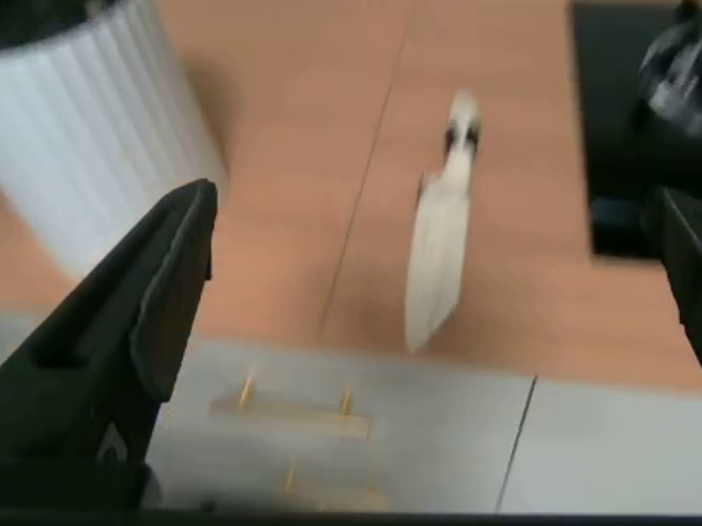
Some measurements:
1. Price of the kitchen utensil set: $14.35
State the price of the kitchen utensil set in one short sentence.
The kitchen utensil set costs $14.35.
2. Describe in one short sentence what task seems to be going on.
A gripper seems to be reaching for a pale, blade-shaped utensil on a wooden countertop.
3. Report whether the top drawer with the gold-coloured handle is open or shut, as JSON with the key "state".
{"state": "shut"}
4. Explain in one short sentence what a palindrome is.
A palindrome is a word or phrase that reads the same forwards and backwards.
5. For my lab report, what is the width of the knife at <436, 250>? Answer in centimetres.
4.4 cm
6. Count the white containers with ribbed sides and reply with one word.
One
